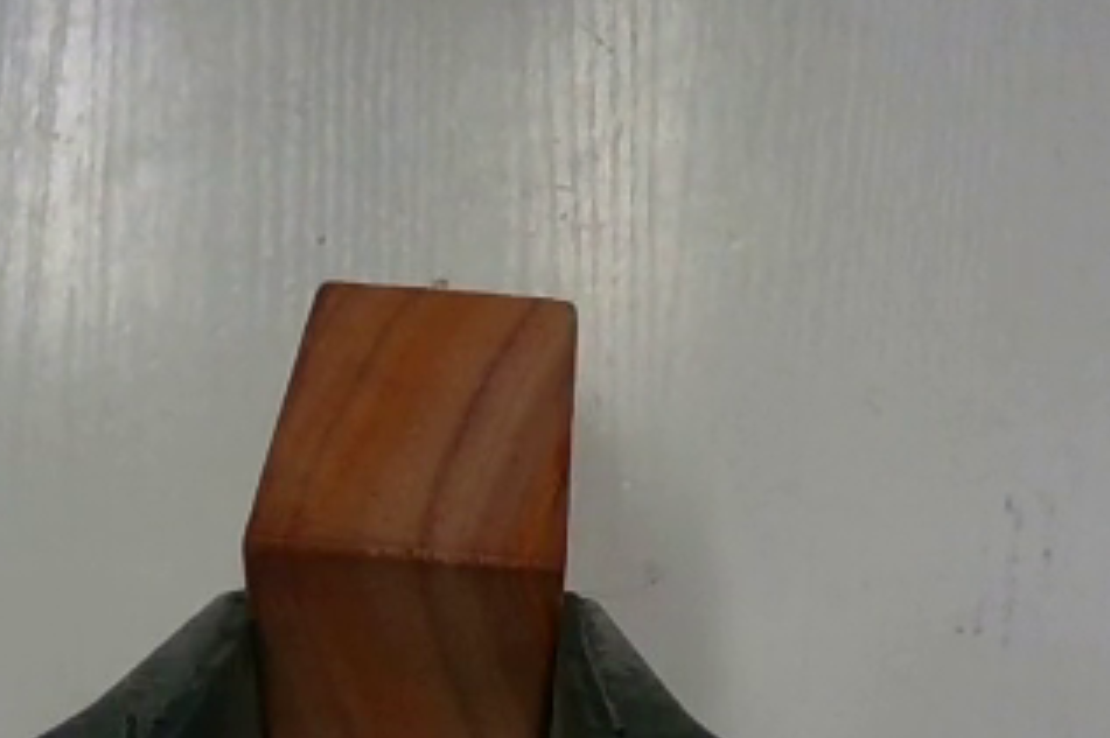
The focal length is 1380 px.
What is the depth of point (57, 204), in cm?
24.6
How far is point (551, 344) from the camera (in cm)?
14.6
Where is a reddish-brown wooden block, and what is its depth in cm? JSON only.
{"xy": [411, 554], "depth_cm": 12.4}
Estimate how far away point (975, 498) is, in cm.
24.5
